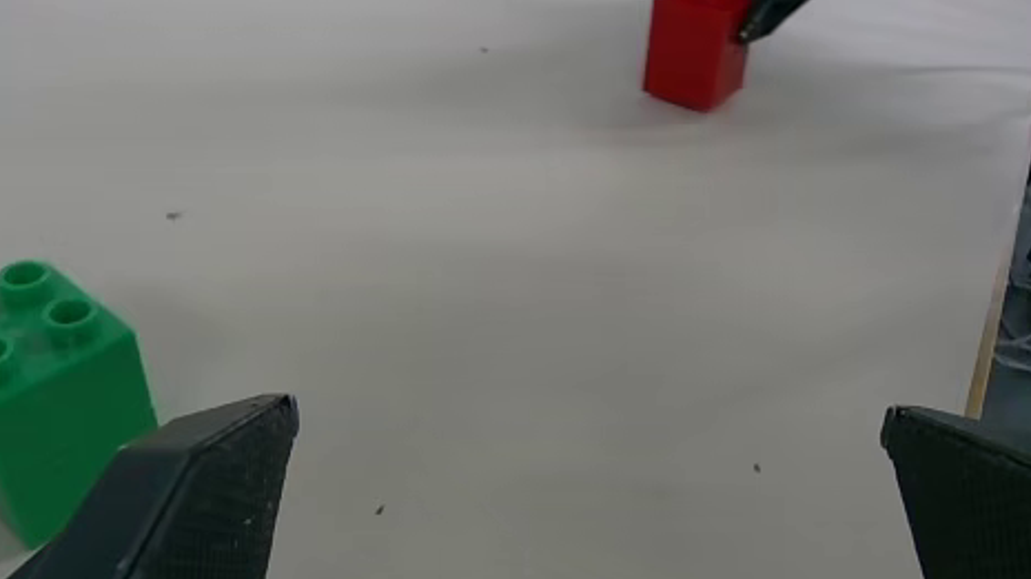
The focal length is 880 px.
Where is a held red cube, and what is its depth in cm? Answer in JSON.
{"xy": [699, 43], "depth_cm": 33.3}
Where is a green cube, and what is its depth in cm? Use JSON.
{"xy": [18, 391], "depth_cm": 15.0}
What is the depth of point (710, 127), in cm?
33.0
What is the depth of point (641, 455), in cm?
19.5
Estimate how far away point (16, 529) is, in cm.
16.8
